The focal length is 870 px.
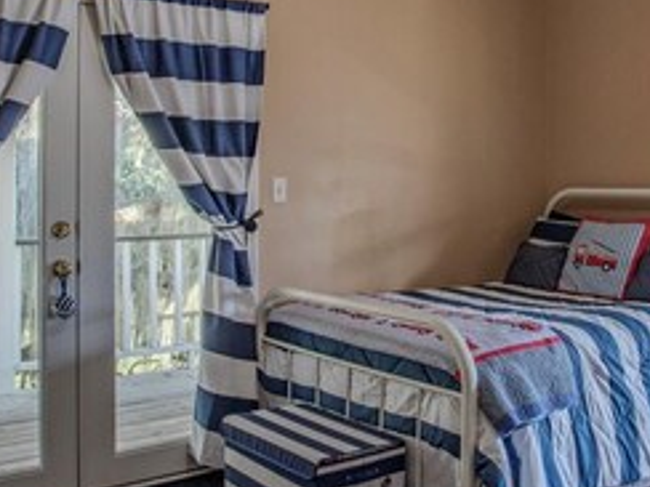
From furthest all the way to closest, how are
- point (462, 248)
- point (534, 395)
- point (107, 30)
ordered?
point (462, 248) → point (107, 30) → point (534, 395)

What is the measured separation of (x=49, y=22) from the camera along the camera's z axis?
316cm

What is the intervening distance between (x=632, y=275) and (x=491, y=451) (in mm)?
1553

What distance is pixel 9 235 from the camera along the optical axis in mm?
3263

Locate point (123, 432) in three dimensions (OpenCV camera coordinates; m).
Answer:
(-0.79, 0.75, 3.59)

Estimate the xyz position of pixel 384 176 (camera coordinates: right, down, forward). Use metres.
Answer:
(0.30, -0.33, 4.17)

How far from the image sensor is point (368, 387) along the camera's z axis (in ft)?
10.1

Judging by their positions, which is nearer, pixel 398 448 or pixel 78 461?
pixel 398 448

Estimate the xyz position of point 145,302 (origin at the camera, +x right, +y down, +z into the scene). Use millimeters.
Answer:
(-720, 231, 3620)

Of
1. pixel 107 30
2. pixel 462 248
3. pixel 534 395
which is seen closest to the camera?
pixel 534 395

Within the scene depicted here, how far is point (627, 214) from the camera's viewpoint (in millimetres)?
4357

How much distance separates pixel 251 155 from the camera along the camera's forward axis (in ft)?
11.9

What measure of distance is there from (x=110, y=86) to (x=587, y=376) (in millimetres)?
2083

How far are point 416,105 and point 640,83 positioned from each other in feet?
3.81

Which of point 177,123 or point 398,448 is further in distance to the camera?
point 177,123

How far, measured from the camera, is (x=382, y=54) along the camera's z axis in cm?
412

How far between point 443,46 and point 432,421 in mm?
2222

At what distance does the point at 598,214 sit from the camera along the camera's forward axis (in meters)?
4.52

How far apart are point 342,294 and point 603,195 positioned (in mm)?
1460

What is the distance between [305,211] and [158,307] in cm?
76

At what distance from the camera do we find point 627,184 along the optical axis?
14.3 ft

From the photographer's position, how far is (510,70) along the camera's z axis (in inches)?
182
